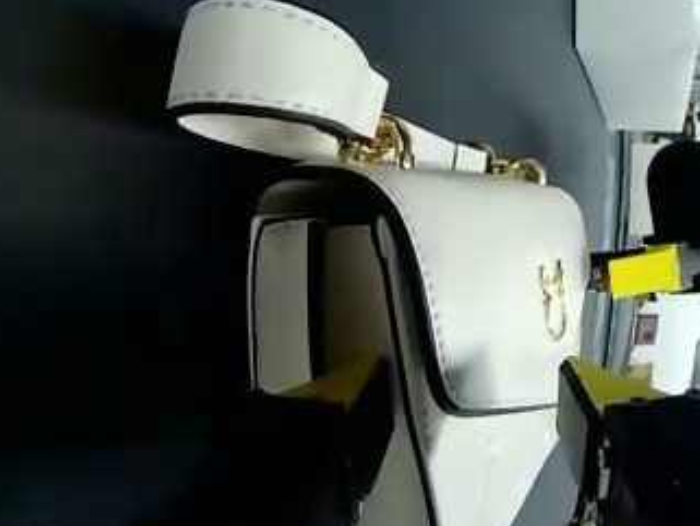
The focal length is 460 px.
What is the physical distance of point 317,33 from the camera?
0.269 ft

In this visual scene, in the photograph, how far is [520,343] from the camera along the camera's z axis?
0.143 metres

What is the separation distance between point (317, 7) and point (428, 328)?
10.5cm

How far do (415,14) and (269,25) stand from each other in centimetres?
12.7

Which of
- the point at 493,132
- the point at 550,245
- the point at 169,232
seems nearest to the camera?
the point at 169,232

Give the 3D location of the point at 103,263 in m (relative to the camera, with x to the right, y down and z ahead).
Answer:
(-0.056, 0.002, 0.094)

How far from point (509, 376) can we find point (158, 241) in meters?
0.106

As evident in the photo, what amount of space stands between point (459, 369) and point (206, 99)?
82 mm

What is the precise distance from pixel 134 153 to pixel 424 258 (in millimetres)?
72

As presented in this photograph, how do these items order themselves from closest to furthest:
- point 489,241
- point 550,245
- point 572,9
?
point 489,241 → point 550,245 → point 572,9

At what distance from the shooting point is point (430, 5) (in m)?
0.187

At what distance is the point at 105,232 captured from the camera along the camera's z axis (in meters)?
0.094

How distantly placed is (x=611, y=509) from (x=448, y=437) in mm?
51

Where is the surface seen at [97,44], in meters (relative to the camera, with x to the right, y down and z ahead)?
(-0.059, -0.043, 0.082)

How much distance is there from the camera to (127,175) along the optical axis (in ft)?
0.315

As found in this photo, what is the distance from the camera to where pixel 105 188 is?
0.302 ft

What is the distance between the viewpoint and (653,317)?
3.695 meters

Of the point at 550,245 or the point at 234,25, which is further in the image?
the point at 550,245

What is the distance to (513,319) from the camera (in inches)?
5.52

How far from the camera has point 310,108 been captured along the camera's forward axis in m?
0.084

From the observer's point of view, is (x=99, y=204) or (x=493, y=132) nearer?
(x=99, y=204)

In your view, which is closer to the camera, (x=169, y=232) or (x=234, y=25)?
(x=234, y=25)

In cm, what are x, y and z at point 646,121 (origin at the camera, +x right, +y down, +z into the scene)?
(47.3, -22.6, 60.8)
